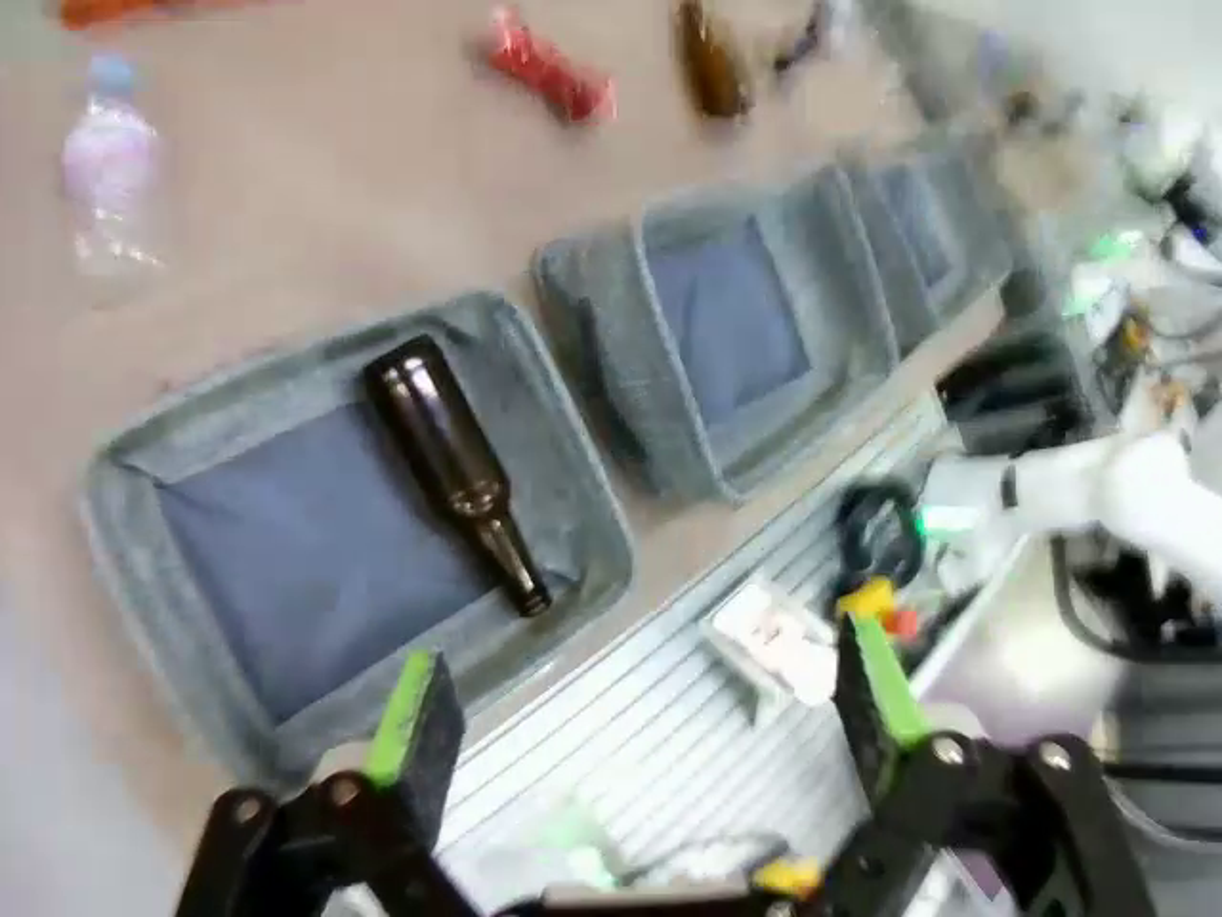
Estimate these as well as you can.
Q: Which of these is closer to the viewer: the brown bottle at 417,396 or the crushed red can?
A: The brown bottle.
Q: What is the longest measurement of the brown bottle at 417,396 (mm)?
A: ~190 mm.
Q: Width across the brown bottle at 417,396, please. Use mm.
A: ~47 mm.
